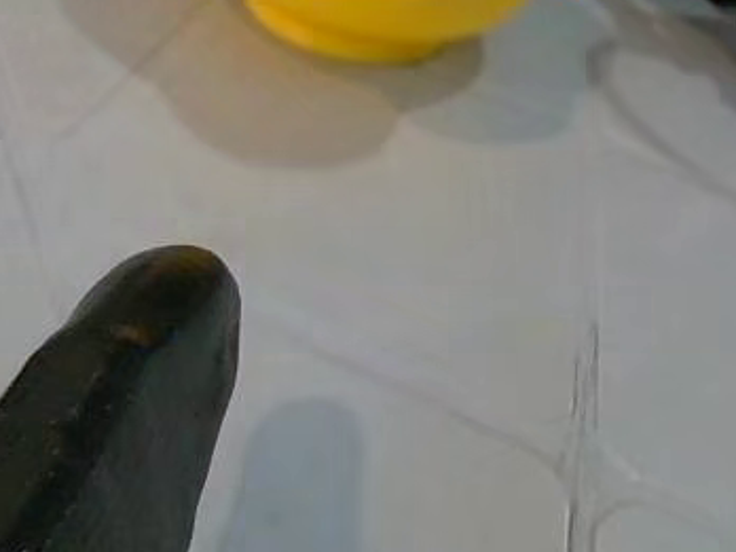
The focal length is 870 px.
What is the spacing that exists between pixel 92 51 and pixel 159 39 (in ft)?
0.059

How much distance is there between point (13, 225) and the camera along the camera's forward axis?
160mm

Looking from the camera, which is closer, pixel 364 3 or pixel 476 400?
pixel 476 400

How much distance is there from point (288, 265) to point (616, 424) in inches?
2.70

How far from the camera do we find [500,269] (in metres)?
0.180

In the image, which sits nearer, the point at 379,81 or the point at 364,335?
the point at 364,335

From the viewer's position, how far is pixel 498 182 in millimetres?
204

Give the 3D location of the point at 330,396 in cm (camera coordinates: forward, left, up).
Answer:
(14.6, 0.6, -2.0)

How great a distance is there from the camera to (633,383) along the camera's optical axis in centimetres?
16.2

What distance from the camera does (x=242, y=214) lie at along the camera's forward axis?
0.577ft

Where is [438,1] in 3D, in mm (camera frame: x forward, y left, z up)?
(196, -17, 64)

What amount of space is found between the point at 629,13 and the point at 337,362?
207 millimetres

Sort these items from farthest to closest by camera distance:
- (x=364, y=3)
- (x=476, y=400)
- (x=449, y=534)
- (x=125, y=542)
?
(x=364, y=3), (x=476, y=400), (x=449, y=534), (x=125, y=542)

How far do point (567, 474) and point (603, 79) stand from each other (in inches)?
6.00

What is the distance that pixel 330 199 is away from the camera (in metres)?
0.186

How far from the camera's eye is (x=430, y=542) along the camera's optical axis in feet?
0.424

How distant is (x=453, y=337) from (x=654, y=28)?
185 mm

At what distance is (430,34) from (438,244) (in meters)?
0.061

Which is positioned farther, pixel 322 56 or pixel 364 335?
pixel 322 56

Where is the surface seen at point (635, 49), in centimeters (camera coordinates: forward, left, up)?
(27.6, -8.9, 7.6)

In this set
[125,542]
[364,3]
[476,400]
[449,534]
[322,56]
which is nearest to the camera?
[125,542]

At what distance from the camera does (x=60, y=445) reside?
0.215ft

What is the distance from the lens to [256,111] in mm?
205
